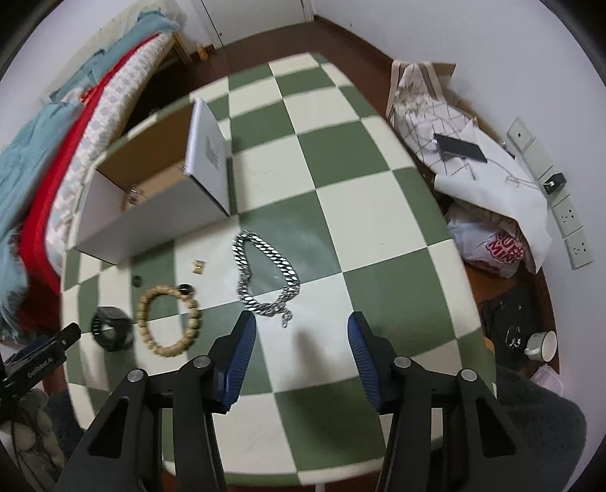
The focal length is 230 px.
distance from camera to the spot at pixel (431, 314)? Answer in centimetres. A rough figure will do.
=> ~16 cm
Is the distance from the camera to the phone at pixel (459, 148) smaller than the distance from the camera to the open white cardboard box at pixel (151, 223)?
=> no
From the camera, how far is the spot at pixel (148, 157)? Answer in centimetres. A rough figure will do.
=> ~22 cm
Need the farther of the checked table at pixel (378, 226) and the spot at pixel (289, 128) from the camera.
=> the spot at pixel (289, 128)
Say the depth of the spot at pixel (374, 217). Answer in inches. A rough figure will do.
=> ~7 in
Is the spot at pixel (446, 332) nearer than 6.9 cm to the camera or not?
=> no
